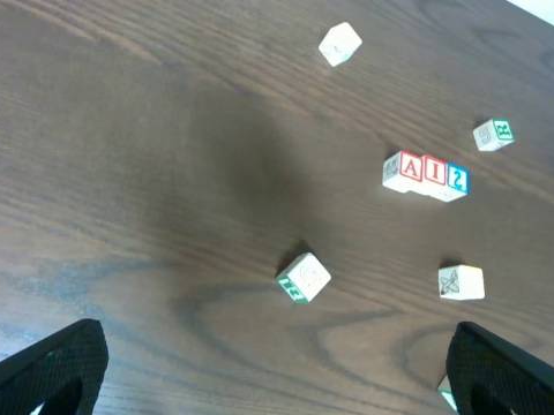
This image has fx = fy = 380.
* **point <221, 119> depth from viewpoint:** 14.3 inches
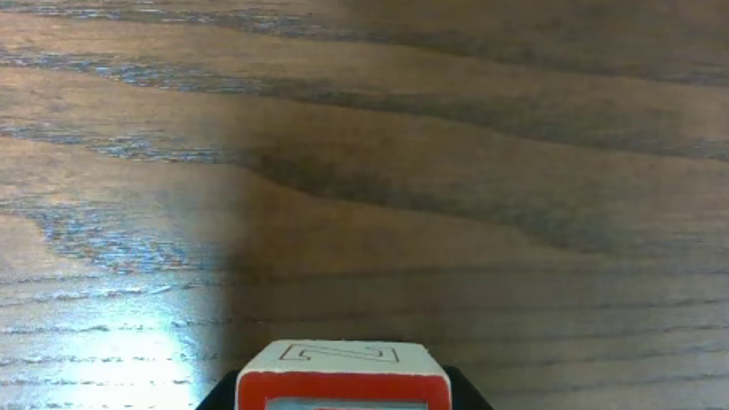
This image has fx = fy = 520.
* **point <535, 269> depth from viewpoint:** 4.1 inches
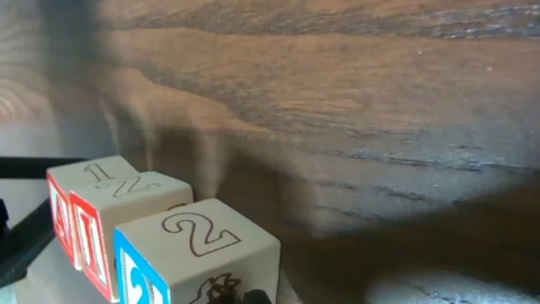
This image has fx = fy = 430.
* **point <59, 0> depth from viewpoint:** 7.8 inches
